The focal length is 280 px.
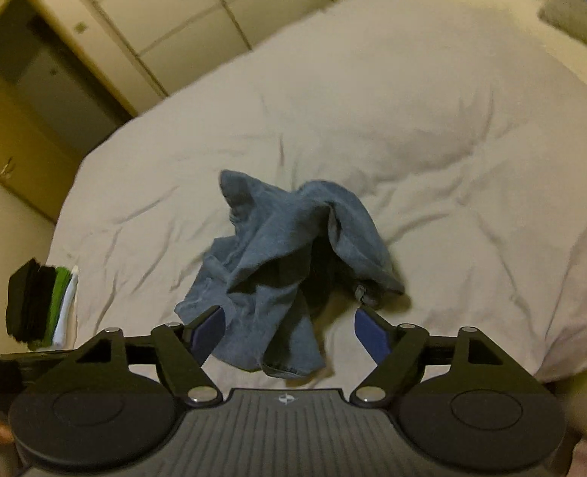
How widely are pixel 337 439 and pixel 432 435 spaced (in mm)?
19

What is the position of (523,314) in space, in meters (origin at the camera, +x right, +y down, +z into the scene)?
(0.312, 0.098, 0.278)

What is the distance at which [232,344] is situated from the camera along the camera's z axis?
1.292ft

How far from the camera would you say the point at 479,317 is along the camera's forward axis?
309 millimetres

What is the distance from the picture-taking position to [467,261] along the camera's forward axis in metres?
0.350

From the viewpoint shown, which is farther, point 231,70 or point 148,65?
point 148,65

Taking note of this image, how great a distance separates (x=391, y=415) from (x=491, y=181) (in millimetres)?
477

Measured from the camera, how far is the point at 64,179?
5.595ft

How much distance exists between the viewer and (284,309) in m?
0.378

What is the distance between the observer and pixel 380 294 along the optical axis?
1.270 ft

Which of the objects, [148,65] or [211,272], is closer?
[211,272]

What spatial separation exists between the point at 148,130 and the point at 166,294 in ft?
2.487

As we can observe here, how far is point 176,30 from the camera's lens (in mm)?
1491

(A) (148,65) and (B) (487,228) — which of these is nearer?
(B) (487,228)

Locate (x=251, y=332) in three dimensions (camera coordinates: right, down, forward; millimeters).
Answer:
(-61, 136, 389)

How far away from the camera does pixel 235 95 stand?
80.0cm

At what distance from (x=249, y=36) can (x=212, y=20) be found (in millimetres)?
304
